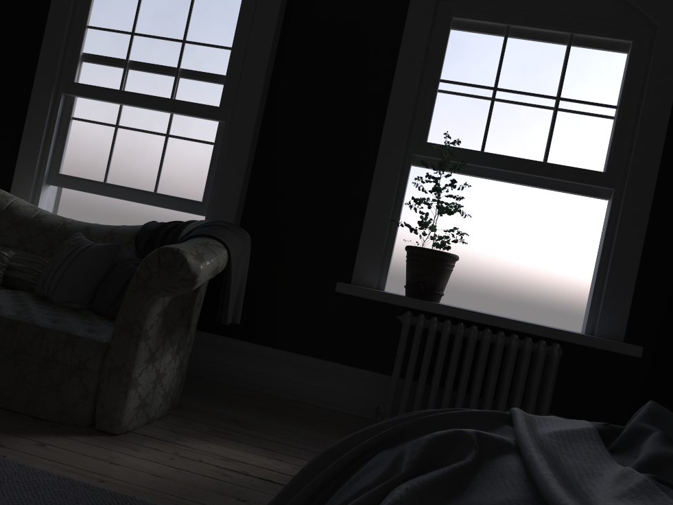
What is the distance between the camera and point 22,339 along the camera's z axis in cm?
298

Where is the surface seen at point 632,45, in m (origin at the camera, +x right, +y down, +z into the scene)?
(1.99, -1.39, 4.12)

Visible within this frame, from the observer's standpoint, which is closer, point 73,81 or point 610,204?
point 610,204

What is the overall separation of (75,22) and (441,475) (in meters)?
4.80

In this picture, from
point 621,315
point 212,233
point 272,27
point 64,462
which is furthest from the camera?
point 272,27

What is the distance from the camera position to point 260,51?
449cm

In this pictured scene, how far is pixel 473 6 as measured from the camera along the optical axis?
4.30 m

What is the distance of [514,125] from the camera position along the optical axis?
423 centimetres

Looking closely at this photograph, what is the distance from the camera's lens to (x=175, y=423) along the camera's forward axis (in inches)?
129

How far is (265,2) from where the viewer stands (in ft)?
14.8

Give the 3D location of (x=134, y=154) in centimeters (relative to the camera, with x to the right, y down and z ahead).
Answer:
(-157, -76, 472)

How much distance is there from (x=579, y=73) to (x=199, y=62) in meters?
2.74

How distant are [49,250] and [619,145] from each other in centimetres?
387

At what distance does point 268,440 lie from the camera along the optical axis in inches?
130

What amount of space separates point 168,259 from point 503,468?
201 cm

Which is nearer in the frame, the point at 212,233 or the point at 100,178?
the point at 212,233

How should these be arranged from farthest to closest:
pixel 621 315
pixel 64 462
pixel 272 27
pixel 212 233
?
pixel 272 27 > pixel 621 315 > pixel 212 233 > pixel 64 462

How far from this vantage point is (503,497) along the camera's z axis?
3.78ft

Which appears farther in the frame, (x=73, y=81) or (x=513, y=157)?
(x=73, y=81)

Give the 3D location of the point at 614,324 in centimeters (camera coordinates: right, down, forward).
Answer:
(183, 47, 401)

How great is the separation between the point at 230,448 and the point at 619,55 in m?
3.55

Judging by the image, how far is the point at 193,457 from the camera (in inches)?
110

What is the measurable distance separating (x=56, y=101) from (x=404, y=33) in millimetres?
2726
